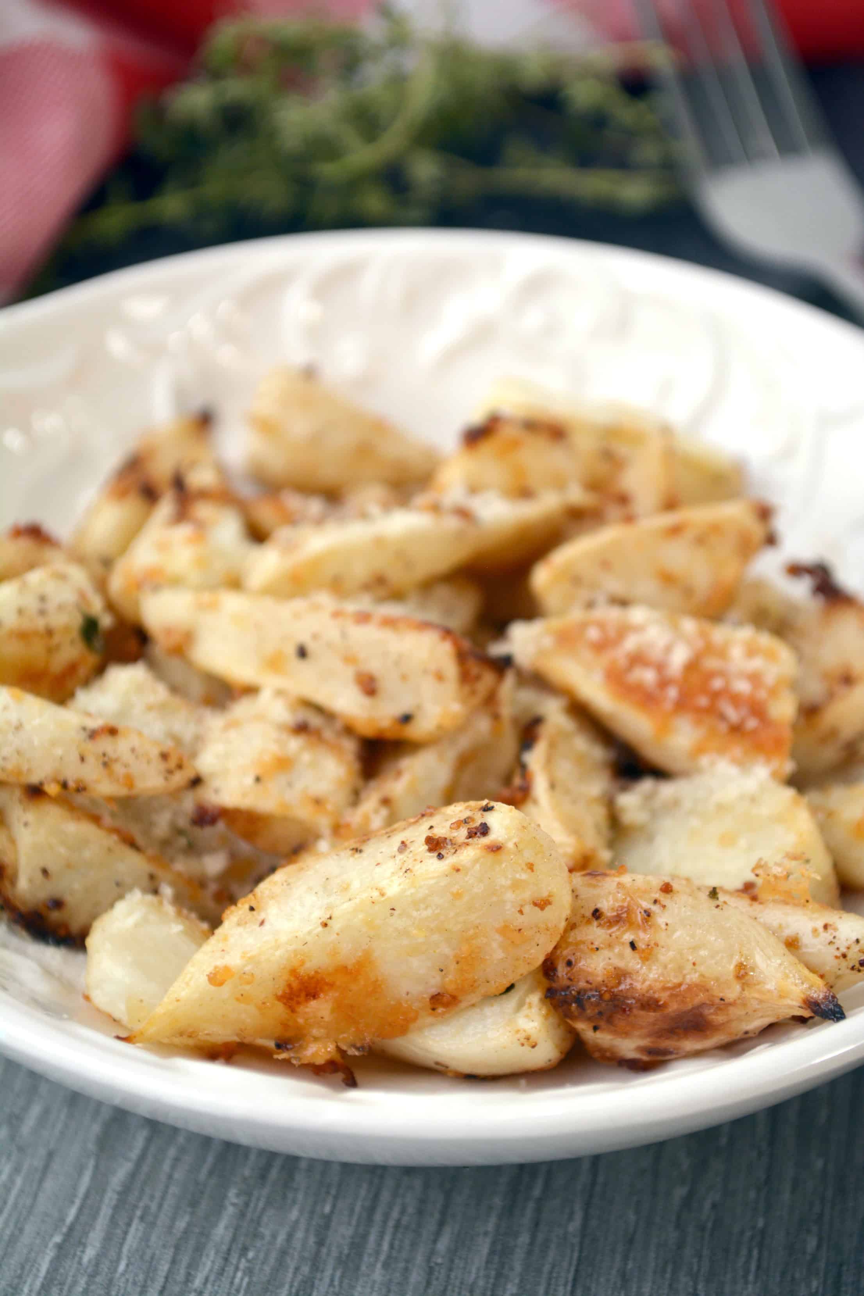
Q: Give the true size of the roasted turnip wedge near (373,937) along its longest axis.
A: The longest visible dimension of the roasted turnip wedge near (373,937) is 6.0 cm.
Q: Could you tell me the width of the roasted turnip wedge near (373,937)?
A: A grasp on the roasted turnip wedge near (373,937) requires a jaw opening of about 2.5 cm.
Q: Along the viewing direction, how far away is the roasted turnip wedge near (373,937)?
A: Measured from the camera, the roasted turnip wedge near (373,937) is 23.6 cm away.
